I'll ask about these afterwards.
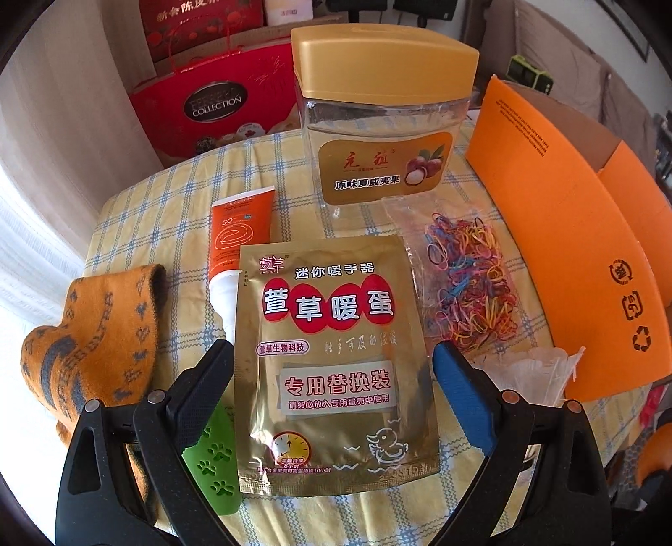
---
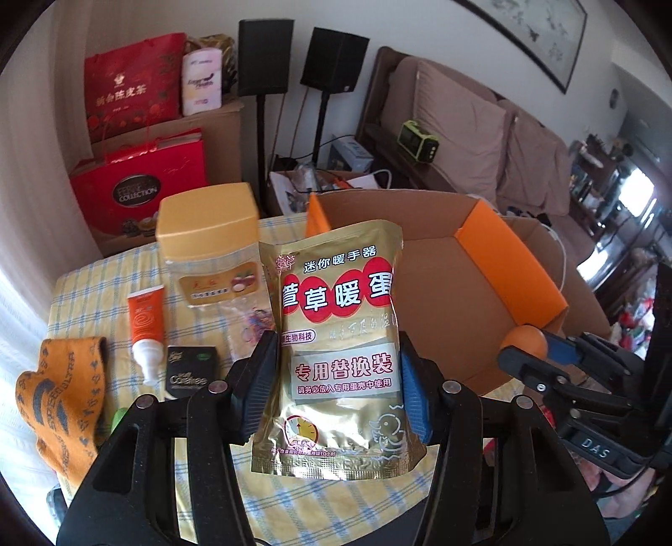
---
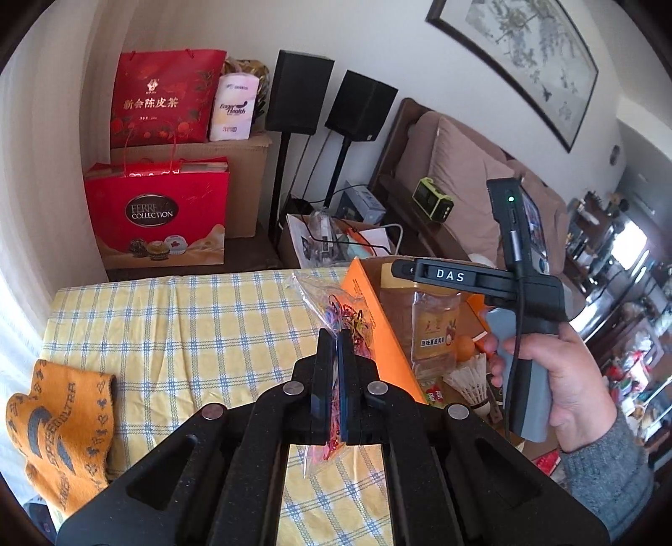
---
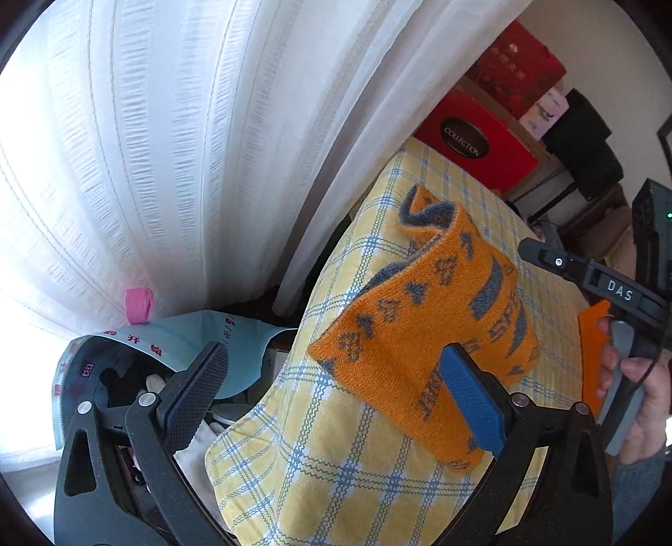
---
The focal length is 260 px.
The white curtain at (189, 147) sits 14.1 cm from the camera.
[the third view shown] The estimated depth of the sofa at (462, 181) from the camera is 85.5 cm.
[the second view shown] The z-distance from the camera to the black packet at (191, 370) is 19.6 cm.
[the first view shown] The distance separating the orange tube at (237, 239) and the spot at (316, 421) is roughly 10.7 cm.
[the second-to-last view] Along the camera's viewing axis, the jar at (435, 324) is 25.4 cm out.
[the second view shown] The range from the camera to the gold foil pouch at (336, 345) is 11.0 cm.
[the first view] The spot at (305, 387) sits 10.0 cm from the camera.
